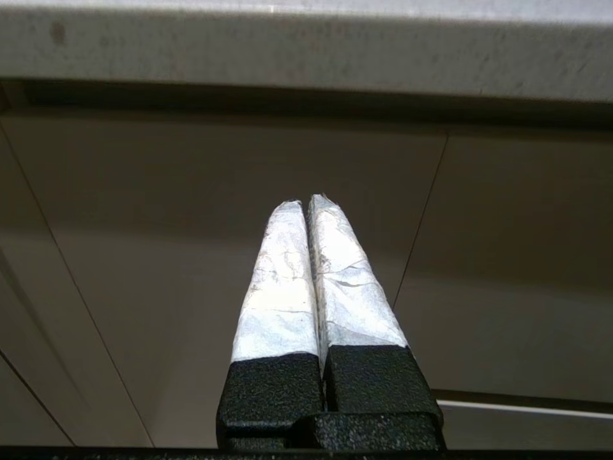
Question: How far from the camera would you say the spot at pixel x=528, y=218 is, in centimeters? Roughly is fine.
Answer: Approximately 31 centimeters

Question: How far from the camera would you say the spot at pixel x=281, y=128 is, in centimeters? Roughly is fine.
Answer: Approximately 26 centimeters

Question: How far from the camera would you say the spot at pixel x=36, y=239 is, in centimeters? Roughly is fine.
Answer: Approximately 34 centimeters

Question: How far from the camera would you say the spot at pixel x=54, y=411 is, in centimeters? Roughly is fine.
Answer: Approximately 47 centimeters

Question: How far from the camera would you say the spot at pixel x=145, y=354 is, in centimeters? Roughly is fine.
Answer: Approximately 46 centimeters

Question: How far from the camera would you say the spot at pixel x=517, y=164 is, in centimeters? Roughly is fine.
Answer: Approximately 28 centimeters

